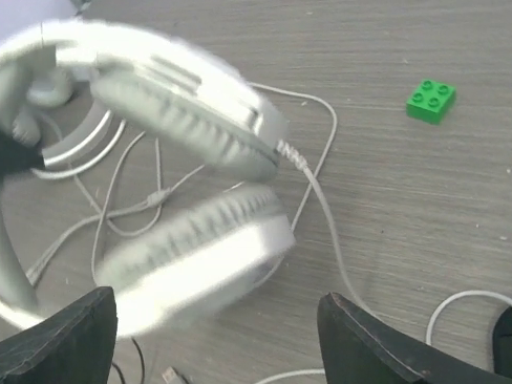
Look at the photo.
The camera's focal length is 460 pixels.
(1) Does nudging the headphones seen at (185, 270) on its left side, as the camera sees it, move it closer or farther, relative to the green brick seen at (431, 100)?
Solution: closer
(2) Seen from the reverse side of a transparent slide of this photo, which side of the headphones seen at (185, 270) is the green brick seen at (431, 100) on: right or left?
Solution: left
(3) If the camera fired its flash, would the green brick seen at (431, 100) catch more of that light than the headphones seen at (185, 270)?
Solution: no
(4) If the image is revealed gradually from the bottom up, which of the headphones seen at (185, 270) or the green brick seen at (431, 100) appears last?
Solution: the green brick
